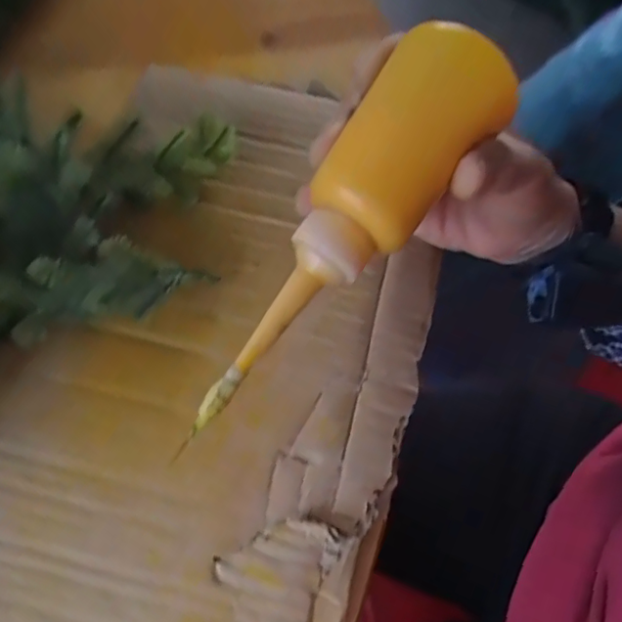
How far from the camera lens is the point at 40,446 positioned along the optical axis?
0.899ft

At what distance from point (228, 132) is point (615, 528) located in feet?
1.089

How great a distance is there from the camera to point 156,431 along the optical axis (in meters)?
0.277

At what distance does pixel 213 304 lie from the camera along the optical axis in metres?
0.300

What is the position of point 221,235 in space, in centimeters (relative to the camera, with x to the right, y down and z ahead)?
(-4.9, -4.2, 31.2)

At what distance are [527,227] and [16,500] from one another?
0.910ft

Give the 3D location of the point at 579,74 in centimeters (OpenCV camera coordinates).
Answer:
(28.1, -24.7, 59.5)

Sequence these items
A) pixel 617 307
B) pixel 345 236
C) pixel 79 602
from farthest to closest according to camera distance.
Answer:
1. pixel 617 307
2. pixel 79 602
3. pixel 345 236

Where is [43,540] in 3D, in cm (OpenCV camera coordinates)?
(-12.3, 10.5, 26.1)

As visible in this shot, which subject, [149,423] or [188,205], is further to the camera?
[188,205]

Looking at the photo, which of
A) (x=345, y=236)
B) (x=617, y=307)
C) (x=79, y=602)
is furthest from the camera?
(x=617, y=307)

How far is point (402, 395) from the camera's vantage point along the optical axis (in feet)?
0.933

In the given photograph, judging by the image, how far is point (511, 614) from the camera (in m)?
0.386

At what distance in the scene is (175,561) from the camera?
0.850 ft

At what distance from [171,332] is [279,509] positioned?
0.337ft

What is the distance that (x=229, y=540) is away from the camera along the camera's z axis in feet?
0.857

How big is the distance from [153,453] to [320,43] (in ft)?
0.880

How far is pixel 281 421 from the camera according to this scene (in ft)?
0.917

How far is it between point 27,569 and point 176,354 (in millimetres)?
116

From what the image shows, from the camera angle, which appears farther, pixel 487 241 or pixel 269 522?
pixel 487 241

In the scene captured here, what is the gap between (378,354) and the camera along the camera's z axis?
289 millimetres

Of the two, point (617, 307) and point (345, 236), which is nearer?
point (345, 236)

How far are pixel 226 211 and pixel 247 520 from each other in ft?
0.529
